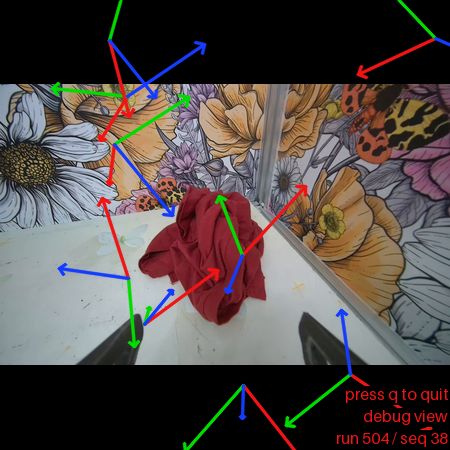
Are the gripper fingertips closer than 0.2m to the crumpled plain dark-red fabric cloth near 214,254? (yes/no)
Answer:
Yes.
